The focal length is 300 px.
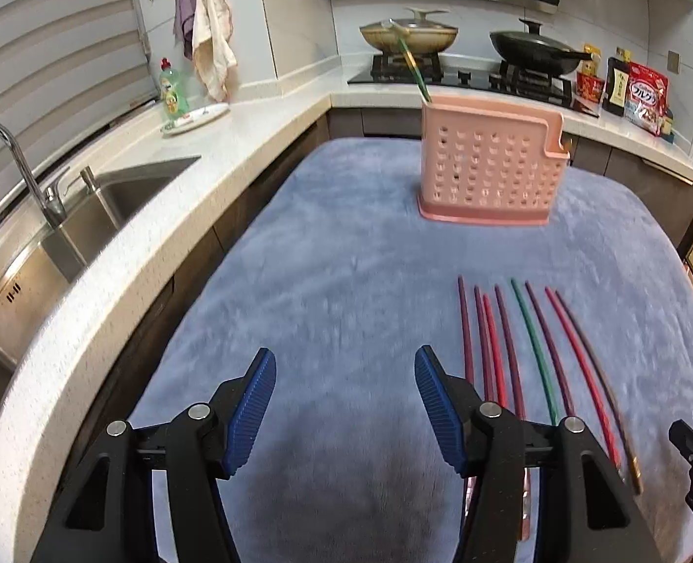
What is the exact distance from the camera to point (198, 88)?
714mm

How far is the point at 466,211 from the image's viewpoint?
0.34m

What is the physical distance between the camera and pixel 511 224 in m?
0.34

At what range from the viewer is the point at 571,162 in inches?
24.19

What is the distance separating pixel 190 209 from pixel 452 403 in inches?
14.14

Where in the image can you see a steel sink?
(49, 239)

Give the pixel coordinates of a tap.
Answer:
(25, 171)

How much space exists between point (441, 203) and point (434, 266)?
0.09m

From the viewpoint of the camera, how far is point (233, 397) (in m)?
0.09

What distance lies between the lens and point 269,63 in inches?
25.08

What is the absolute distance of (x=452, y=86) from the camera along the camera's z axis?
65.6 cm

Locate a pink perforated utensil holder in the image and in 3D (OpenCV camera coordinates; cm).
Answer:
[490, 170], at (16.4, -12.5, 29.9)

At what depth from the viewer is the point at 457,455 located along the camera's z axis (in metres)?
0.07

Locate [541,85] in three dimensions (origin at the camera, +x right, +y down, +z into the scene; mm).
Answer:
(640, -630, 671)

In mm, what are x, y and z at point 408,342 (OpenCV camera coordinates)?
(54, 53, 252)

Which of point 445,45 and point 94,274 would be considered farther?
point 445,45

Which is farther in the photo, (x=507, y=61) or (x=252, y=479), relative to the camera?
(x=507, y=61)

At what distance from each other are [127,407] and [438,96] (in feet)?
1.64

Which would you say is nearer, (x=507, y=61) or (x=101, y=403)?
(x=101, y=403)

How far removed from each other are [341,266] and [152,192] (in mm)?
454

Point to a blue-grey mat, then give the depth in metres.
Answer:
[343,273], 0.312 metres
